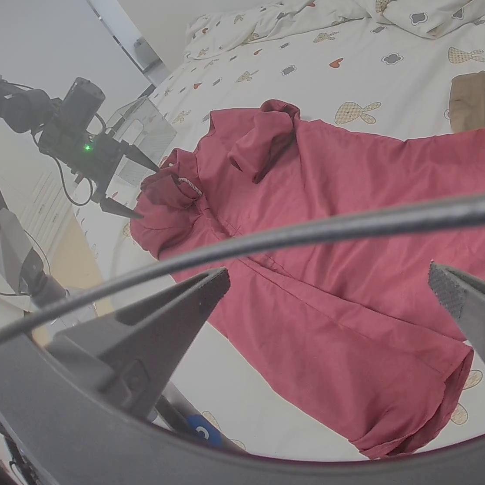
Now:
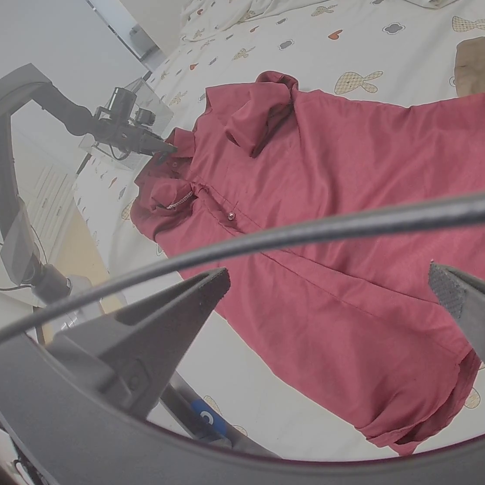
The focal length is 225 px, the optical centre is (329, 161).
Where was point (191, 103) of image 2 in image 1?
[194, 123]
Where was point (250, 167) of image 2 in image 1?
[252, 193]
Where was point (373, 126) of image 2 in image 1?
[370, 157]
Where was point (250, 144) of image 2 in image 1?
[253, 170]
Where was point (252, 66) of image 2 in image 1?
[255, 90]
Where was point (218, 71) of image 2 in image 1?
[222, 92]
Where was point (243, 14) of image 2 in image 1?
[247, 36]
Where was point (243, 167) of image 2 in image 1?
[245, 192]
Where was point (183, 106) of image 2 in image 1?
[186, 125]
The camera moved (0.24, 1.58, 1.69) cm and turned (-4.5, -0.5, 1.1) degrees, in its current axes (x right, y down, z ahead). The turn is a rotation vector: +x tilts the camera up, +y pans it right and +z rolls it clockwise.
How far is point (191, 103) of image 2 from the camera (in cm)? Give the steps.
Same point in image 1: (194, 123)
Lens distortion: too large to triangulate
Depth by eye ≈ 57.6 cm
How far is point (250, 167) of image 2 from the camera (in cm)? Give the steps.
Same point in image 1: (252, 193)
Lens distortion: small
Without the rotation = (252, 193) rotated by (4.5, 0.5, -1.1) degrees = (255, 177)
Shift in y = 177 - 167 = 10 px
Pixels from centre = 177 - 161 = 16 px
Depth = (focal length * move down - pixels from centre * move ahead) / shift = (225 * 1.58 - 16 * 1.69) / 10 = (355.5 - 27.04) / 10 = 328.46 / 10 = 32.8 cm
